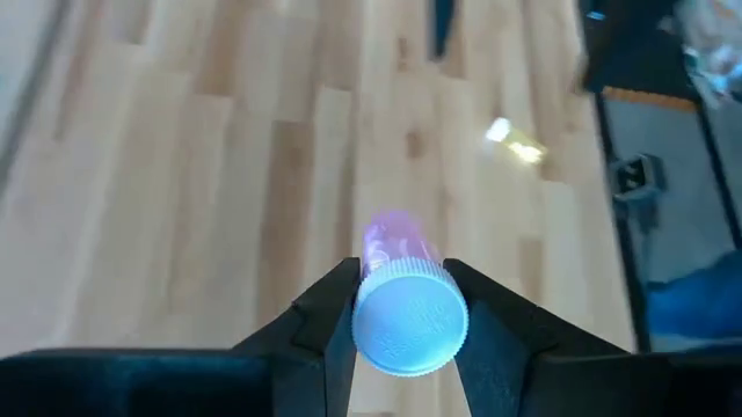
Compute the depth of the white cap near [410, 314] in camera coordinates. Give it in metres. 0.078 m
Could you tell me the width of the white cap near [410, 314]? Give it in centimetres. 2.4 cm
